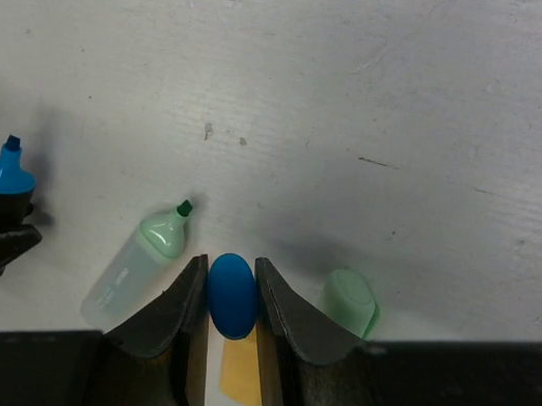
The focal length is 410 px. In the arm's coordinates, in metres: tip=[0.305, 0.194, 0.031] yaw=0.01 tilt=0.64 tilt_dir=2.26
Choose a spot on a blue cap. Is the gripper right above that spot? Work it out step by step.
Blue cap: pixel (232, 295)
Where the gripper would land: (254, 226)
Error right in the picture ≈ 0.012 m, after correcting for the viewing angle (in raw pixels, the point is left of the landing spot)
Error up in the picture ≈ 0.001 m
Picture right, in the arm's axes = (cos(yaw), sin(yaw)) = (cos(0.01), sin(0.01)) = (1.000, 0.010)
Picture up, in the arm's axes = (-sin(yaw), cos(yaw)) = (-0.010, 1.000)
Move = error right × picture right + error up × picture up = 0.012 × (1.000, 0.010) + 0.001 × (-0.010, 1.000) = (0.012, 0.001) m
New position = tip + move = (0.305, 0.194) + (0.012, 0.001) = (0.317, 0.195) m
Distance to move = √(0.012² + 0.001²) = 0.012 m
Lined up (within 0.02 m)? 0.012 < 0.02, so yes
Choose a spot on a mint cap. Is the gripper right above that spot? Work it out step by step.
Mint cap: pixel (349, 303)
Where the gripper would land: (254, 226)
Error right in the picture ≈ 0.043 m
Error up in the picture ≈ -0.013 m
Picture right, in the arm's axes = (cos(yaw), sin(yaw)) = (cos(0.01), sin(0.01)) = (1.000, 0.010)
Picture up, in the arm's axes = (-sin(yaw), cos(yaw)) = (-0.010, 1.000)
Move = error right × picture right + error up × picture up = 0.043 × (1.000, 0.010) + (-0.013) × (-0.010, 1.000) = (0.043, -0.013) m
New position = tip + move = (0.305, 0.194) + (0.043, -0.013) = (0.348, 0.181) m
Distance to move = √(0.043² + (-0.013)²) = 0.045 m
Lined up (within 0.02 m)? 0.045 ≥ 0.02, so no
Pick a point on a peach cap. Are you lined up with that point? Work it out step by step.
Peach cap: pixel (239, 377)
Where the gripper would land: (254, 226)
Error right in the picture ≈ 0.000 m
Error up in the picture ≈ -0.066 m
Picture right, in the arm's axes = (cos(yaw), sin(yaw)) = (cos(0.01), sin(0.01)) = (1.000, 0.010)
Picture up, in the arm's axes = (-sin(yaw), cos(yaw)) = (-0.010, 1.000)
Move = error right × picture right + error up × picture up = 0.000 × (1.000, 0.010) + (-0.066) × (-0.010, 1.000) = (0.001, -0.066) m
New position = tip + move = (0.305, 0.194) + (0.001, -0.066) = (0.306, 0.128) m
Distance to move = √(0.001² + (-0.066)²) = 0.066 m
Lined up (within 0.02 m)? 0.066 ≥ 0.02, so no
